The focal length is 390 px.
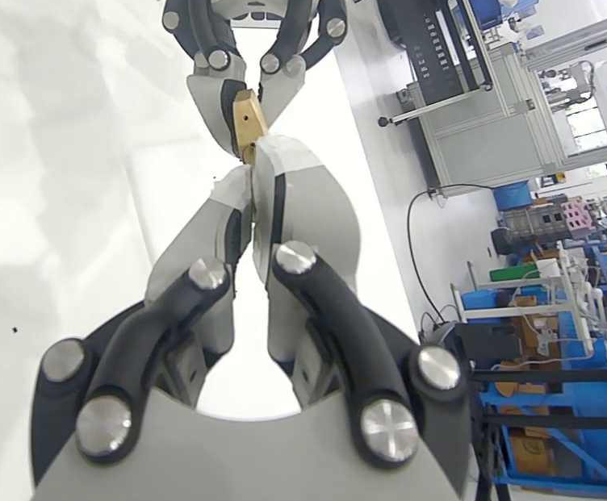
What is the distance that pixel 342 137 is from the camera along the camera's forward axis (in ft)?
1.843

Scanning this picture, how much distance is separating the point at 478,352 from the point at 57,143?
254.5 centimetres

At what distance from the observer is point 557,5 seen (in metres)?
4.740

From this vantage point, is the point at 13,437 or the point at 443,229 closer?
the point at 13,437

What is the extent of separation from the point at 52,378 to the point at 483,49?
9.699 ft

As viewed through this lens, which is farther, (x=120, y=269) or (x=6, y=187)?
(x=120, y=269)

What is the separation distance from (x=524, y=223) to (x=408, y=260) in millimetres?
3424

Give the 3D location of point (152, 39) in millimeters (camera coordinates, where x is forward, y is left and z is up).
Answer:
(295, 129, 184)

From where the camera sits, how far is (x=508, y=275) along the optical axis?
429.2 cm

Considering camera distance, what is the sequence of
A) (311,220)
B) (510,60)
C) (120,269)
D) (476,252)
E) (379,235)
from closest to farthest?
(311,220), (120,269), (379,235), (510,60), (476,252)

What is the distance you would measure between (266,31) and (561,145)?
309.9 cm

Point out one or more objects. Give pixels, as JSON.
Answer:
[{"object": "lock", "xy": [249, 122]}]

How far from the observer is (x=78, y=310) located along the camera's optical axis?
0.234m

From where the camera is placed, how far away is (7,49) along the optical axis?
0.199 metres

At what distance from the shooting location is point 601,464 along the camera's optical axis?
2.691 meters

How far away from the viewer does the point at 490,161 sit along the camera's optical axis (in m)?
3.094

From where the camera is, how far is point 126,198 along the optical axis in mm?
264

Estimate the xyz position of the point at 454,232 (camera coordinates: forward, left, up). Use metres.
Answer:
(3.729, -1.344, 0.181)
